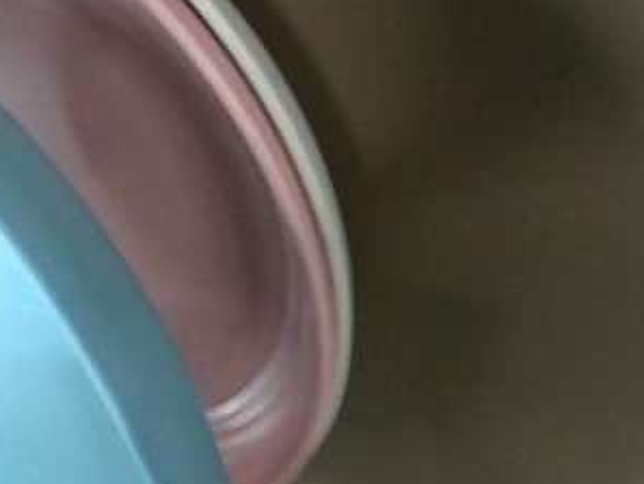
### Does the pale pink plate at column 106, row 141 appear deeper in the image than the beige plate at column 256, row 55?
yes

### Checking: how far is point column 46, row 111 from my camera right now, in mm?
208 millimeters

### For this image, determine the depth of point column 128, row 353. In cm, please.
11.5 centimeters

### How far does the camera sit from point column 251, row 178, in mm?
184 millimeters

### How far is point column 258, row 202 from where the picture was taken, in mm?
187 millimeters

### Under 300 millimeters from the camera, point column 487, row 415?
yes

